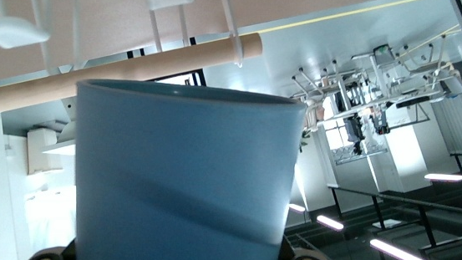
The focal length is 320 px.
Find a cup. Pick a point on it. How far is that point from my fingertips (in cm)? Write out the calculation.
Where the fingertips would meet: pixel (185, 222), depth: about 16.4 cm
Cup: pixel (187, 180), depth: about 7.4 cm
Ahead = object depth - fingertip depth = 7.4 - 16.4 = -9.0 cm
Right of the fingertips: about 0.6 cm
Down from the fingertips: about -4.4 cm
Straight-line distance = sqrt(ahead^2 + right^2 + down^2) = sqrt((-9.0)^2 + 0.6^2 + (-4.4)^2) = 10.0 cm
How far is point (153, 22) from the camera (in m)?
0.489
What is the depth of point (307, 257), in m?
0.111
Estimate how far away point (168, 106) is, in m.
0.070
